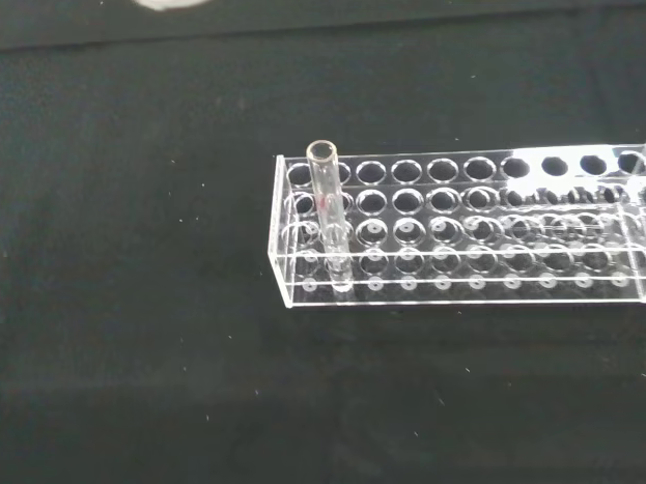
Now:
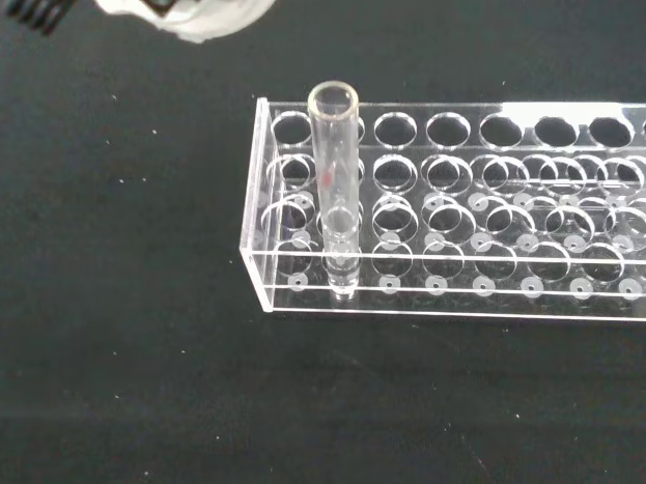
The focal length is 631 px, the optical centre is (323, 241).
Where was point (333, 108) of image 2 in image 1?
[322, 155]
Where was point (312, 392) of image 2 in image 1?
[322, 359]
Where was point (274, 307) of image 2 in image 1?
[293, 302]
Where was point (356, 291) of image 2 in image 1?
[351, 287]
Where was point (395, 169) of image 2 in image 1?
[374, 200]
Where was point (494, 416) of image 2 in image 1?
[451, 370]
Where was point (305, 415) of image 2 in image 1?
[317, 375]
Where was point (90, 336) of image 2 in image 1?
[164, 328]
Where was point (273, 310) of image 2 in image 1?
[293, 305]
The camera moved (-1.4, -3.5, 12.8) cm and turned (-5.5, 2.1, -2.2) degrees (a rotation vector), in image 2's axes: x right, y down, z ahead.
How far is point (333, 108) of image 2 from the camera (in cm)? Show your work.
Match in image 1: (322, 155)
Lens distortion: small
Corrected for the turn = (322, 155) rotated by (5.5, -2.1, 2.2) degrees = (303, 92)
Shift in x = 303 - 333 = -30 px
Pixels from centre = 303 - 323 = -20 px
Depth = (focal length · move right - pixels from centre · move ahead) / shift = (631 · (-1.4) - (-20) · 12.8) / (-30) = (-883.4 - (-256)) / (-30) = -627.4 / (-30) = 20.9 cm
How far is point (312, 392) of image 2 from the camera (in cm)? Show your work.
Match in image 1: (322, 359)
Lens distortion: small
Corrected for the turn = (322, 359) rotated by (5.5, -2.1, 2.2) degrees = (296, 297)
Shift in y = 297 - 392 = -95 px
Pixels from centre = 297 - 241 = 56 px
Depth = (focal length · move down - pixels from centre · move ahead) / shift = (631 · (-3.5) - 56 · 12.8) / (-95) = (-2208.5 - 716.8) / (-95) = -2925.3 / (-95) = 30.8 cm
